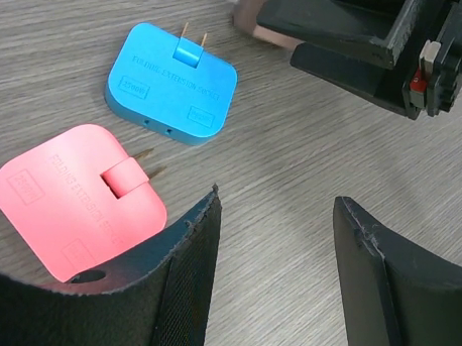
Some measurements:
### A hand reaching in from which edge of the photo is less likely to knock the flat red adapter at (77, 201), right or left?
right

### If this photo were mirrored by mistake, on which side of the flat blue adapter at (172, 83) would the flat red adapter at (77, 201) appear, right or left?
right

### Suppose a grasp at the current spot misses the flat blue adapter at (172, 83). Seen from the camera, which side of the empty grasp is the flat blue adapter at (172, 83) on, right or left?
left

